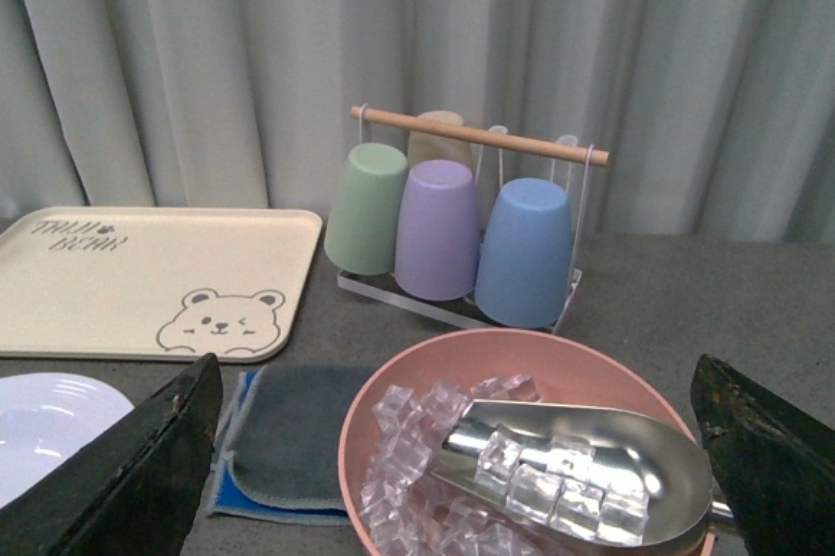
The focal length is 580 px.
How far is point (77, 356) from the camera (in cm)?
52.2
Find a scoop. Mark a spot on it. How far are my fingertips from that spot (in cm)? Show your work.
Where the fingertips would meet: at (443, 369), depth ≈ 10.0 cm
Scoop: at (638, 448), depth ≈ 30.9 cm
Forward = object depth - fingertip depth = 30.9 - 10.0 = 20.9 cm
Right of the fingertips ≈ 12.3 cm
Down from the fingertips ≈ 9.1 cm
Straight-line distance = √(forward² + right² + down²) = √(20.9² + 12.3² + 9.1²) = 25.9 cm
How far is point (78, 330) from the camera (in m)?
0.553
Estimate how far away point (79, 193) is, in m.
0.737
